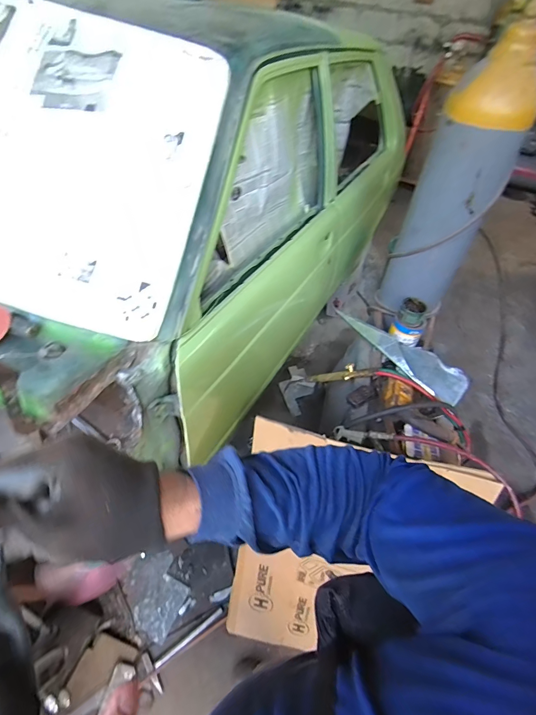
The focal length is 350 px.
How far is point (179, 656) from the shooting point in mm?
1186

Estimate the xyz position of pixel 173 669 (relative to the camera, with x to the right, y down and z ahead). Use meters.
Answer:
(-0.312, 1.032, 1.174)

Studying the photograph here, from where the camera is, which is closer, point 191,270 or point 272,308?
point 191,270

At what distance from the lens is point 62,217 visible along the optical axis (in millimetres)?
683

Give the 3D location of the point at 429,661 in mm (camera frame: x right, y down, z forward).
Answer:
(99, 185, 212)

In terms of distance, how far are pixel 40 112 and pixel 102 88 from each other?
5.44 inches

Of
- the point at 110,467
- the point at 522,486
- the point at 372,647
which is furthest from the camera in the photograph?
the point at 522,486

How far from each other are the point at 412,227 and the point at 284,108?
51.4cm

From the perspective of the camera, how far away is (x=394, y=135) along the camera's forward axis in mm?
1790

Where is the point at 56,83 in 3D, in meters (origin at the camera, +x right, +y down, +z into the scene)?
(-0.438, -0.567, 0.740)

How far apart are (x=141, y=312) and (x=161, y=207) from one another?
209mm

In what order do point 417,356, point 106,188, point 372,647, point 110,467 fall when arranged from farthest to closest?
point 417,356, point 106,188, point 372,647, point 110,467

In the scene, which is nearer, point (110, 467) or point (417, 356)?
point (110, 467)

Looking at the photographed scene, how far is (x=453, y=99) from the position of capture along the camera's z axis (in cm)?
87.8

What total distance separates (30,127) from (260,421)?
81.5 centimetres

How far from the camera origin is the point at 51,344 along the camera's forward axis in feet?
2.09

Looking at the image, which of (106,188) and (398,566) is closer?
(398,566)

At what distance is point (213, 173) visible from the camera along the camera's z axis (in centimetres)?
70.2

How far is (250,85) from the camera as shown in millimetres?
762

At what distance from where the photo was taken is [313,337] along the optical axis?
7.426 feet

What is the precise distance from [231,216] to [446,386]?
851 millimetres

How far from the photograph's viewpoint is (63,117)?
0.72 m

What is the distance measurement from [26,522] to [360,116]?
2.35 meters
